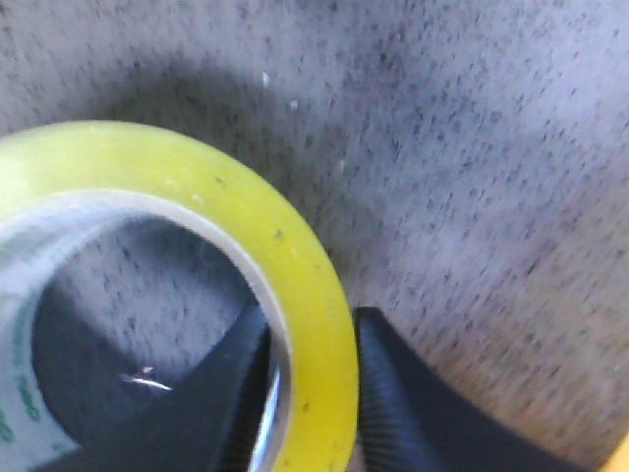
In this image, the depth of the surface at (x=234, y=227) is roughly 9.6 cm.
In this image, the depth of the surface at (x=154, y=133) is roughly 9.6 cm.
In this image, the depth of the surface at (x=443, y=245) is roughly 14.9 cm.
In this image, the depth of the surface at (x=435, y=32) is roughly 14.7 cm.
